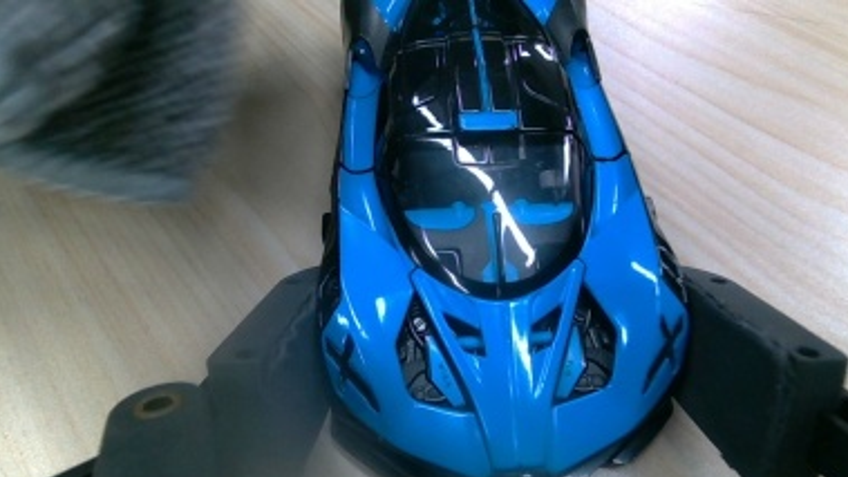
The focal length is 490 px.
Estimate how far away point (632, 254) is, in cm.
8.0
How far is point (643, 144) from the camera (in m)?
0.137
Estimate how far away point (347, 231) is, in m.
0.082
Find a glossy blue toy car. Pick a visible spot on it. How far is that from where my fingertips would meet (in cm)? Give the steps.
Where the fingertips would meet: at (494, 296), depth ≈ 11.2 cm
Glossy blue toy car: at (504, 312), depth ≈ 7.5 cm
Forward = object depth − fingertip depth = 7.5 − 11.2 = -3.7 cm
Right of the fingertips ≈ -0.1 cm
Down from the fingertips ≈ 0.0 cm
Distance = √(forward² + right² + down²) = √((-3.7)² + (-0.1)² + 0.0²) = 3.7 cm
